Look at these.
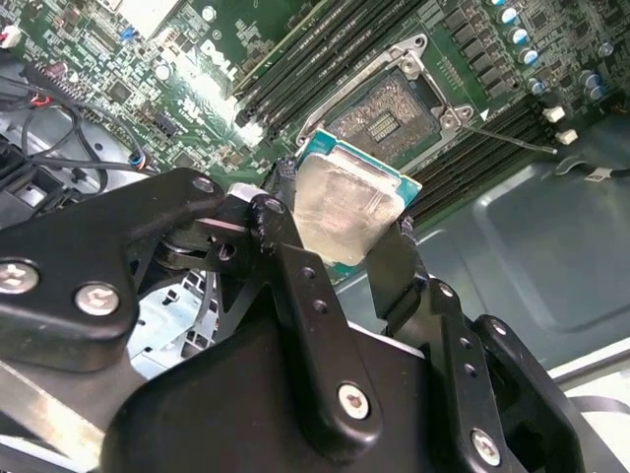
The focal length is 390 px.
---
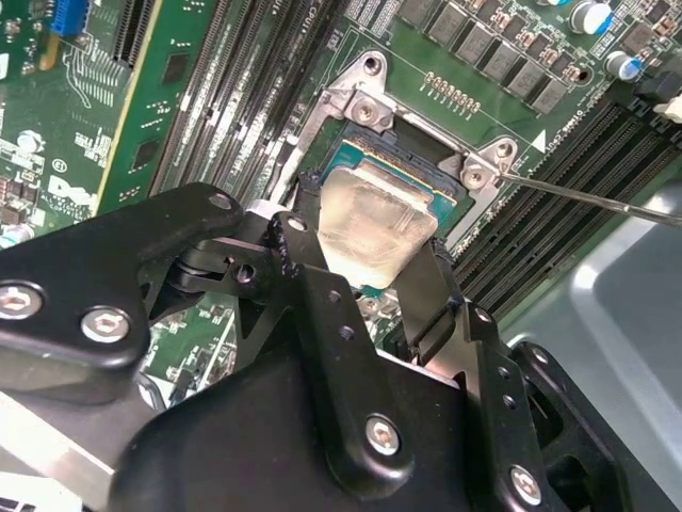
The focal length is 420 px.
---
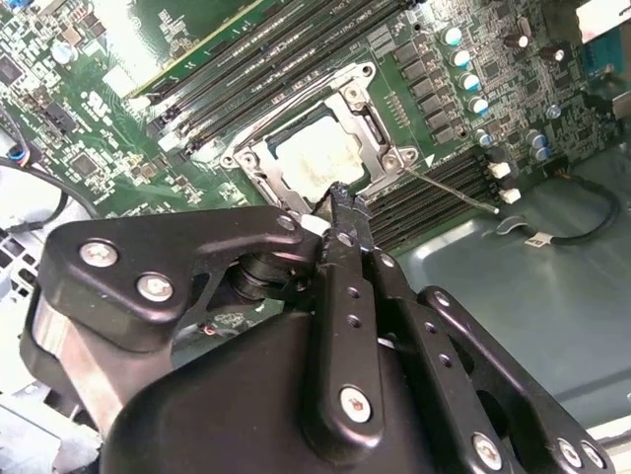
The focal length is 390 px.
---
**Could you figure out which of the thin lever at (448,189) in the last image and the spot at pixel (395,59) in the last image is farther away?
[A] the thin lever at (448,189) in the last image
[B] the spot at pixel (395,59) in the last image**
A

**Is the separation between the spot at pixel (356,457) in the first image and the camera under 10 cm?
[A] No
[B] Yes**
B

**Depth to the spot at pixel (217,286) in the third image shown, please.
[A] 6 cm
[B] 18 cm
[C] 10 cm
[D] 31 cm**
C

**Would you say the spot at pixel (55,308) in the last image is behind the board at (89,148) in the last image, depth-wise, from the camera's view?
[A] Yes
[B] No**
B

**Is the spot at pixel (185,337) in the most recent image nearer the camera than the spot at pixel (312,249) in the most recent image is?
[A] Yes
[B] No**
B

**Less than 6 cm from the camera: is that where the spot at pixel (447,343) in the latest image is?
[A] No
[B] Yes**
A

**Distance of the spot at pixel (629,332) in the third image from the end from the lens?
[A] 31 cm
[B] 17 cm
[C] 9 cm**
B

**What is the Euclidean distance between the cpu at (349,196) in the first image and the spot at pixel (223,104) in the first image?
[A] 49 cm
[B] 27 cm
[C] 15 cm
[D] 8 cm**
C

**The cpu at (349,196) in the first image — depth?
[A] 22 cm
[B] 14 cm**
B

